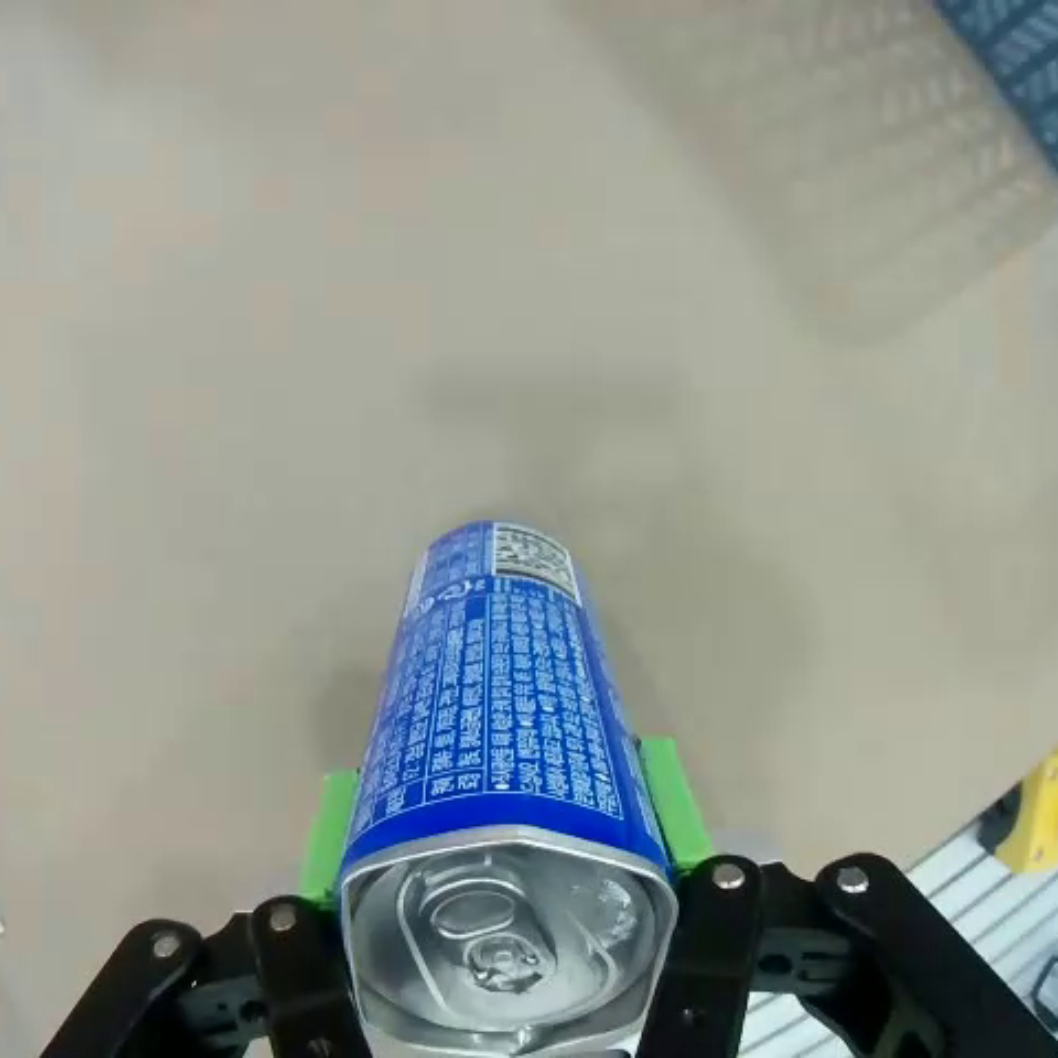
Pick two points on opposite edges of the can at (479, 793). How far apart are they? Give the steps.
Physical span ≈ 4.5 cm
Edges: (352, 813), (639, 768)
Span in pixels = √((639 - 352)² + (813 - 768)²) = 291 px
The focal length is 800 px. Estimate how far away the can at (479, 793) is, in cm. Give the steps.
Depth = focal length · physical span / span in pixels = 800 · 4.5 / 291 = 12.4 cm
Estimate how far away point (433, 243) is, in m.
0.24
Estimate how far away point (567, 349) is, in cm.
24.4
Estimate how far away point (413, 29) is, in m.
0.23
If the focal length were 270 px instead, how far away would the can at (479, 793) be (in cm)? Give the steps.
Depth = focal length · physical span / span in pixels = 270 · 4.5 / 291 = 4.2 cm
